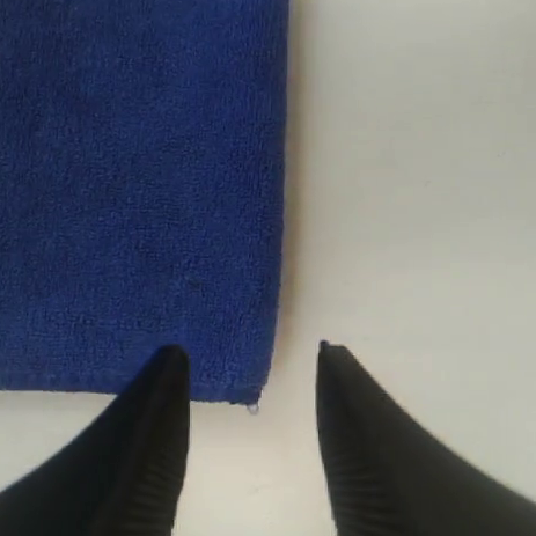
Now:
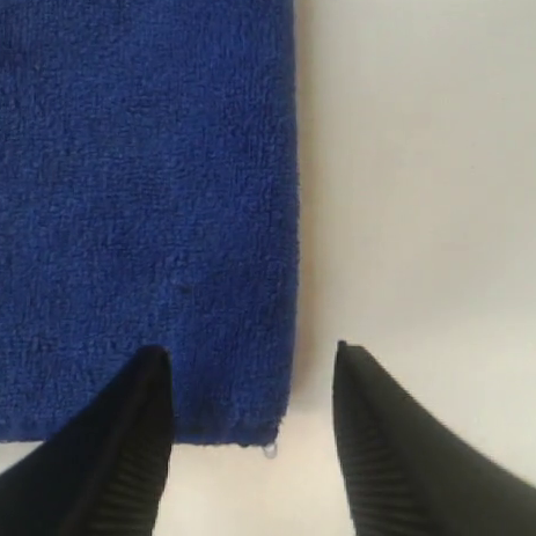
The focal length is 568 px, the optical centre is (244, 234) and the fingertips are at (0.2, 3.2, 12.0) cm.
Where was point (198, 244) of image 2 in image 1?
[206, 252]
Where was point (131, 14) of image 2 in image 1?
[167, 80]
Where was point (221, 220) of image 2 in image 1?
[224, 234]
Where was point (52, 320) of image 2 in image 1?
[95, 301]
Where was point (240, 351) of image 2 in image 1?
[233, 333]
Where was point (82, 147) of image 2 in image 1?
[125, 175]
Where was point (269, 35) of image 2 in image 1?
[266, 101]
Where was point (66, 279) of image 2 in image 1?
[107, 272]
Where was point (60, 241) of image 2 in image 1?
[104, 243]
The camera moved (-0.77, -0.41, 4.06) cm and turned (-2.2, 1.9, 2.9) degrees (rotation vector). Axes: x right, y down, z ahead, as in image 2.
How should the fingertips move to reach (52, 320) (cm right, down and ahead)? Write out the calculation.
Match in image 1: (95, 301)
Lens distortion: small
With the camera's turn undone = (95, 301) rotated by (2.2, -1.9, -2.9) degrees = (78, 287)
Parallax in y = 287 - 320 = -33 px
Pixels from centre = 287 - 234 = 53 px
Depth = (focal length * move down - pixels from centre * move ahead) / parallax = (568 * (-0.41) - 53 * 4.06) / (-33) = (-232.88 - 215.18) / (-33) = -448.06 / (-33) = 13.6 cm
Right of the camera = (x - centre x) * depth / focal length = (52 - 244) * 13.6 / 568 = -4.6 cm
Down from the camera = (y - centre y) * depth / focal length = (320 - 234) * 13.6 / 568 = 2.1 cm
From the fingertips = (right, down, depth) - fingertips = (-4.6, 2.1, 13.6) - (0.2, 3.2, 12.0) = (-4.8, -1.1, 1.6) cm
Would closing now pinch that exact spot? no
